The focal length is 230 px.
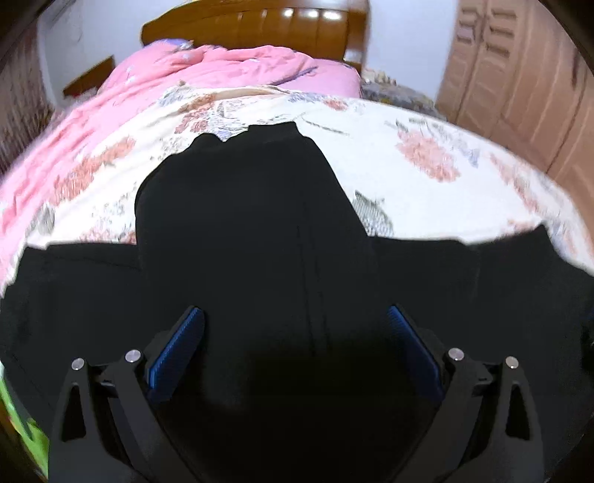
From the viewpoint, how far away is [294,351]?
10.2cm

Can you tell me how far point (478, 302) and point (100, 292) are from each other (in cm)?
28.5

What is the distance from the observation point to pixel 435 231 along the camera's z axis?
0.18m

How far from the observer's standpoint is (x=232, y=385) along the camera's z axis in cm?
9.1

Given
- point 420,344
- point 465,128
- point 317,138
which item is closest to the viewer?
point 420,344

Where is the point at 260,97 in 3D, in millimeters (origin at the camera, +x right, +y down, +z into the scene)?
(-65, -280, 364)

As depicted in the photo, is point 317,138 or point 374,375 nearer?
point 374,375

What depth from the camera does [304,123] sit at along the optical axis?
282 millimetres

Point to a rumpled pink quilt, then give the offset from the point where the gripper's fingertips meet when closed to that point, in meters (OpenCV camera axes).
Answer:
(222,70), offset (-0.278, -0.710, 0.534)

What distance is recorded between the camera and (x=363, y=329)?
0.349ft

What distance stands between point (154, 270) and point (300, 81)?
918mm

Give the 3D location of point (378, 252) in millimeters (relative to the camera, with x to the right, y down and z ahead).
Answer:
(56, 5, 148)

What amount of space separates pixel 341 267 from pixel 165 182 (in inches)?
6.33

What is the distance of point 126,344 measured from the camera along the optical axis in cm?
10.8

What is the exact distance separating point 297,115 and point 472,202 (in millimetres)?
264

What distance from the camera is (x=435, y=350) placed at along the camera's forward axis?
69mm

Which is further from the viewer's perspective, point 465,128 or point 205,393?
point 465,128

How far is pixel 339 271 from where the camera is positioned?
0.13 meters
